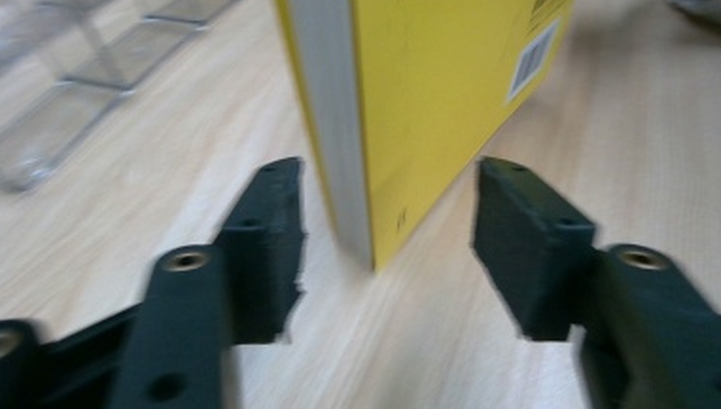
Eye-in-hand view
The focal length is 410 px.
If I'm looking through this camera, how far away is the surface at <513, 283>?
88 millimeters.

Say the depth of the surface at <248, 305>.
82 millimeters.

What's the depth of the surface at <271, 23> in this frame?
293 millimeters.

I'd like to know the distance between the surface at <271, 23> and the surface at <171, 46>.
70 millimeters.

